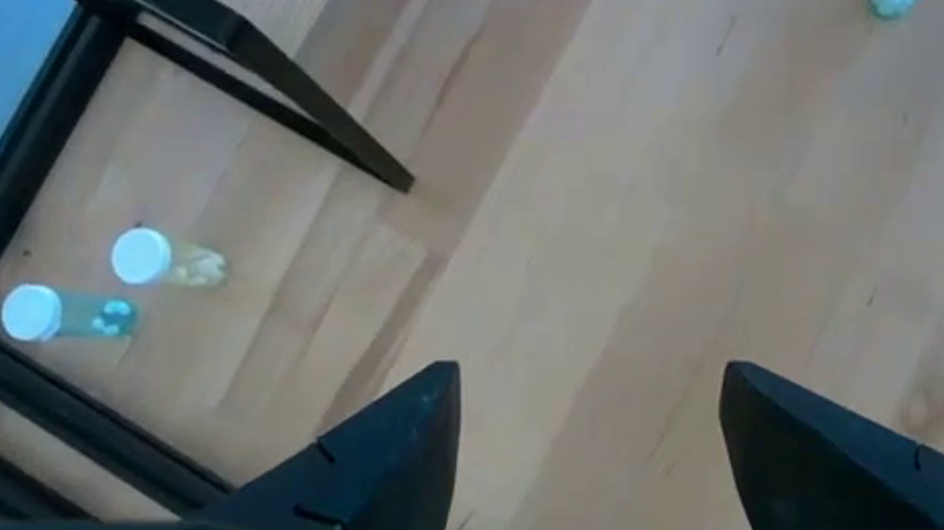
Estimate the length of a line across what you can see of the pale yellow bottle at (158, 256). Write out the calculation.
Real size: about 6.0 cm
Opposite edges: (111, 254), (223, 260)
Size in the image = sqrt((223 - 111)^2 + (260 - 254)^2) = 112 px
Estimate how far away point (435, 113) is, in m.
0.369
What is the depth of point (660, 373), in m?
0.344
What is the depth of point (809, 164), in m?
0.345
